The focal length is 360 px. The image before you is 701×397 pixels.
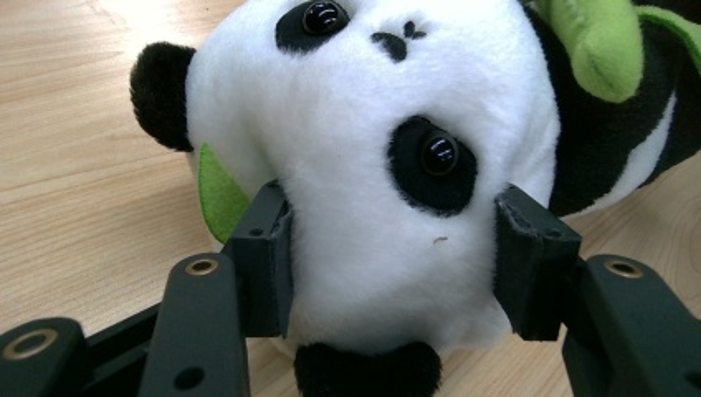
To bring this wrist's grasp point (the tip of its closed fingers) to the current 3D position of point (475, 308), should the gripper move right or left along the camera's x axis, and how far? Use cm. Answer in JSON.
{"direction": "right", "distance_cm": 2.2}

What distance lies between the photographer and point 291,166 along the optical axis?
87mm

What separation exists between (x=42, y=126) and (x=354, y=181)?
6.26 inches

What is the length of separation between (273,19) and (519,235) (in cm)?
8.9

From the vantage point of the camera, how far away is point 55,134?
0.527 feet

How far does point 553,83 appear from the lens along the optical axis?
10.2 cm

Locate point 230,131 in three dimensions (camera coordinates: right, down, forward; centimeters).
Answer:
(-3.8, -2.1, 11.3)

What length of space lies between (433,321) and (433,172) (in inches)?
1.46

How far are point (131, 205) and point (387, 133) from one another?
4.76 inches

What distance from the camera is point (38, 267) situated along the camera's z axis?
0.13 m

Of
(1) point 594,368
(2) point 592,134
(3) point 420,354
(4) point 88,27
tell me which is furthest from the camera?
(4) point 88,27

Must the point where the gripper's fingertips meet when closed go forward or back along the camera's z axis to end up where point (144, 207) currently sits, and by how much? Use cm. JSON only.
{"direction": "forward", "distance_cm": 3.9}

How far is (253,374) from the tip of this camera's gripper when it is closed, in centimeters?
7.3

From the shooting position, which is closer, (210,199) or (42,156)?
(210,199)

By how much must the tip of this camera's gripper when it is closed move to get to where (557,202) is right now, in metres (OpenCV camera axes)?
(0.061, -0.006, 0.009)

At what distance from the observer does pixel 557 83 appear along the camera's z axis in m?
0.10

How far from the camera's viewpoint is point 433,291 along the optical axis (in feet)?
0.29

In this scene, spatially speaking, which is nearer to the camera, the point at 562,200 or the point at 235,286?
the point at 235,286

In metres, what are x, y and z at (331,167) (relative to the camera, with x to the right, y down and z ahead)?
(-0.005, -0.008, 0.093)

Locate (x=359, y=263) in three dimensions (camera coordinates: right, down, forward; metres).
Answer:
(0.002, 0.017, 0.092)

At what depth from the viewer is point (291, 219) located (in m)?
0.09

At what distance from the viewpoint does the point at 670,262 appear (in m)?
0.21

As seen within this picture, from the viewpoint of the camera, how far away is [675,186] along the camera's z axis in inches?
10.13

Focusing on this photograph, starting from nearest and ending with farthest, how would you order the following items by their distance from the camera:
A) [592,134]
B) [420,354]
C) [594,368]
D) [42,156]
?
[594,368] → [420,354] → [592,134] → [42,156]

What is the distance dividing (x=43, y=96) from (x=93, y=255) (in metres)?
0.09

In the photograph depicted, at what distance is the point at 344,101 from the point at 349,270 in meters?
0.04
